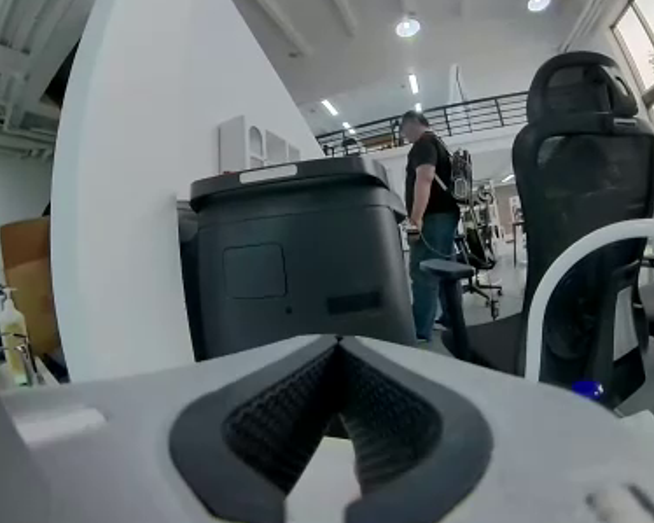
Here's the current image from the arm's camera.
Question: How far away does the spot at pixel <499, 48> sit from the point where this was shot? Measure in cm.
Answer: 352.3 cm.

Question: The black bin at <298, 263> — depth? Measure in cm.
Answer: That's 58.6 cm.

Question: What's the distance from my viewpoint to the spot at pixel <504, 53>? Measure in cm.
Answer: 355.9 cm or so.

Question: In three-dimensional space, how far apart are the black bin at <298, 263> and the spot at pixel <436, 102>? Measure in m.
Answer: Roughly 6.087 m.

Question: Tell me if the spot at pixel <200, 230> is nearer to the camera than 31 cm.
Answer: No

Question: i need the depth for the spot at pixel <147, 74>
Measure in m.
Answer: Somewhere near 0.463 m.

